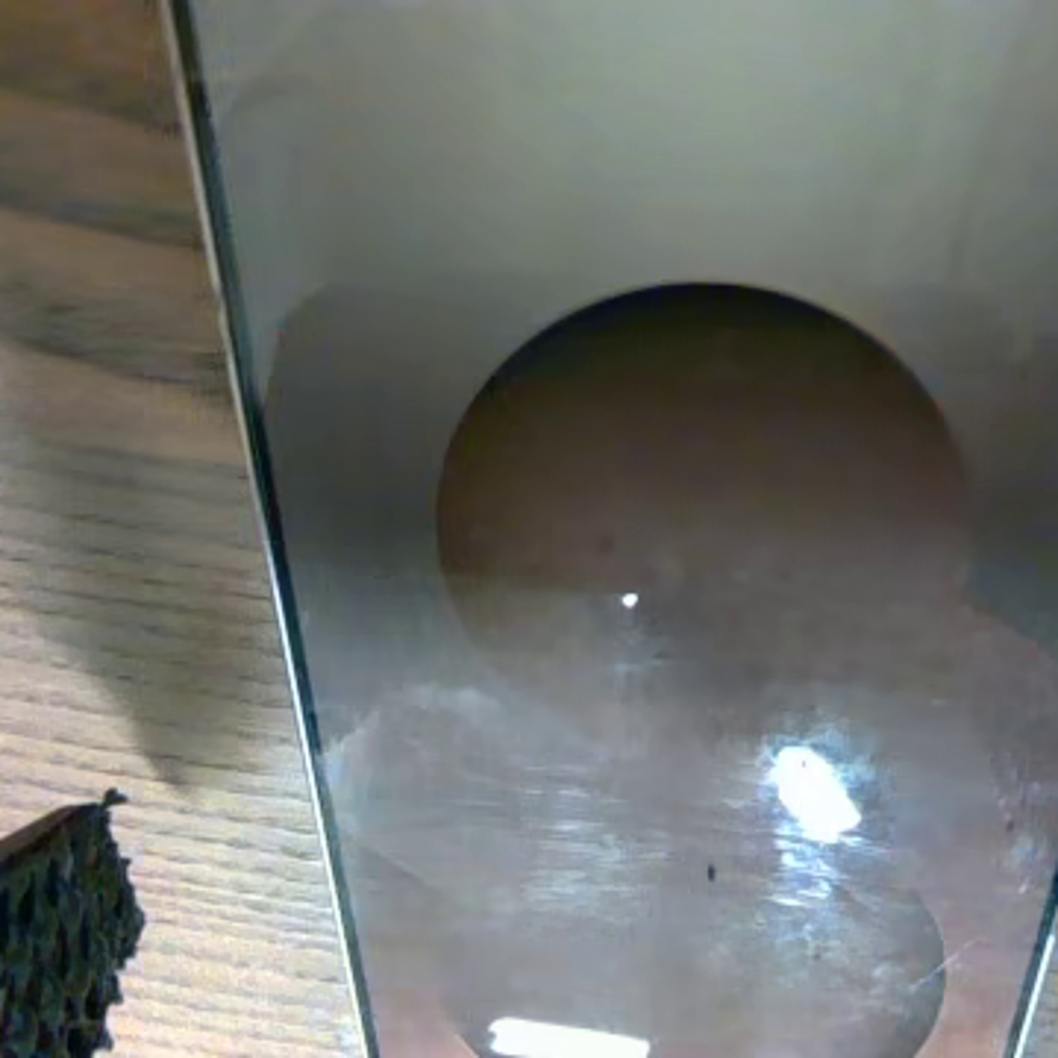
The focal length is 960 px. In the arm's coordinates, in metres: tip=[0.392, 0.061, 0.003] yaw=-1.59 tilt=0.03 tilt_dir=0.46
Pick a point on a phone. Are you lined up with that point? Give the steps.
Phone: pixel (727, 289)
Where the gripper would land: (614, 782)
Error right in the image ~ 0.010 m
Error up in the image ~ 0.055 m
Image right, in the arm's axes = (cos(yaw), sin(yaw)) = (cos(-1.59), sin(-1.59)) = (-0.019, -1.000)
Image up, in the arm's axes = (-sin(yaw), cos(yaw)) = (1.000, -0.019)
Move = error right * image right + error up * image up = 0.010 * (-0.019, -1.000) + 0.055 * (1.000, -0.019) = (0.055, -0.011) m
Target = tip + move = (0.392, 0.061) + (0.055, -0.011) = (0.447, 0.050) m
Distance to move = sqrt(0.055**2 + (-0.011)**2) = 0.056 m
Lined up (within 0.02 m)? 0.056 >= 0.02, so no
